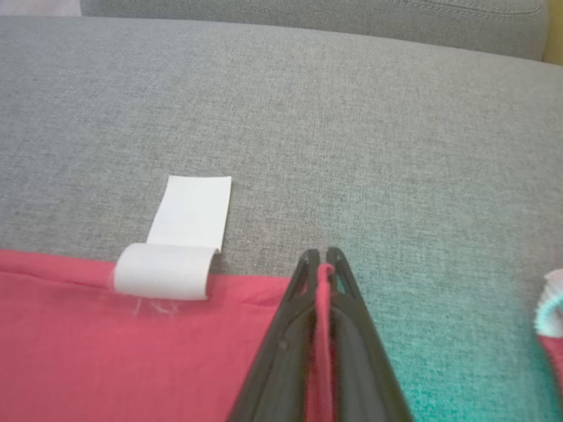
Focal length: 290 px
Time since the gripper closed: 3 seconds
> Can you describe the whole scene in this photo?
A red piece of fabric with a curled white tag lies against a grey upholstered surface. Dark gripper fingers reach in from the bottom and hold a fold of the red fabric. Part of another item with red and pale colouring shows at the right edge.
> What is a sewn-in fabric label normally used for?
It normally gives information such as the brand, size or care instructions of the item it is sewn to.
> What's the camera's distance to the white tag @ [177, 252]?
94 mm, roughly.
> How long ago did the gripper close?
3 seconds ago
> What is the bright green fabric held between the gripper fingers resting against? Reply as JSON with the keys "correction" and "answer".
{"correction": "The fabric held by the gripper is red, not bright green.", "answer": "a grey upholstered surface"}
